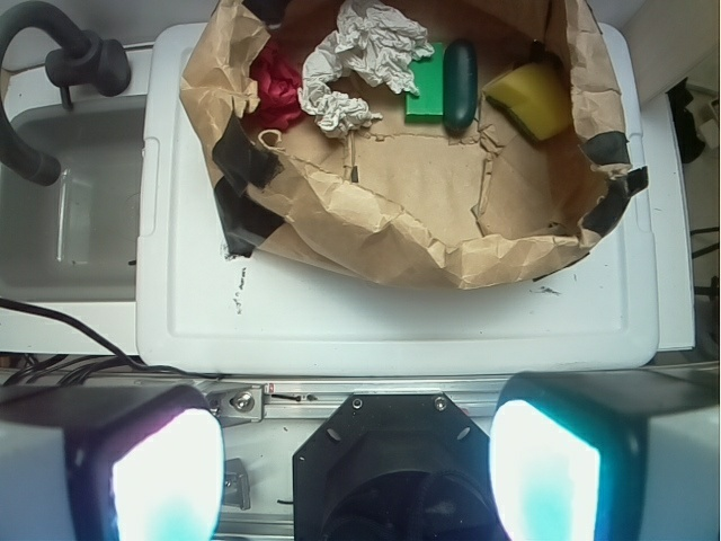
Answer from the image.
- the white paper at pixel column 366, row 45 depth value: 27.1 cm
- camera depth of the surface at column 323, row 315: 28.8 cm
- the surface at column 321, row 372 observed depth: 28.5 cm
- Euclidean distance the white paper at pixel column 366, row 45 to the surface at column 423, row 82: 5.3 cm
